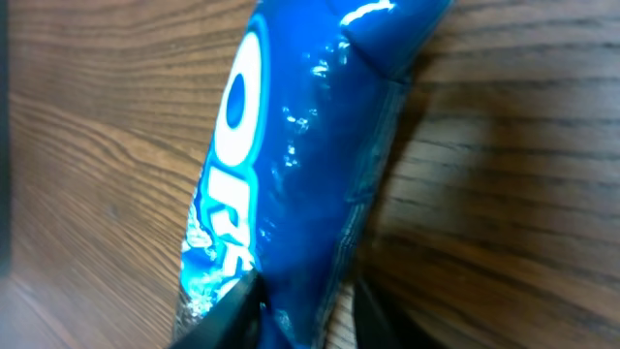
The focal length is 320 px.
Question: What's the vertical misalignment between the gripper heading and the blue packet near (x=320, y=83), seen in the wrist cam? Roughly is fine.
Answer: Jog 61 mm up.

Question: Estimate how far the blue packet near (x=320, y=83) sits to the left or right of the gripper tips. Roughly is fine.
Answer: Estimate: 3 mm right.

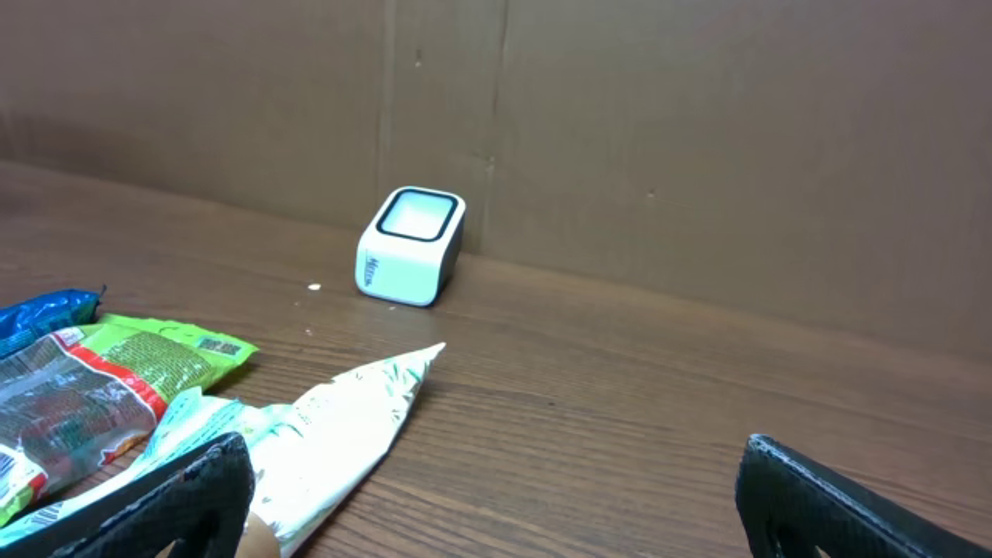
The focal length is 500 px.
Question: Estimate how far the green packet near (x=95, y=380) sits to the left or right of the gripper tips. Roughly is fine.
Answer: Estimate: 254 mm left.

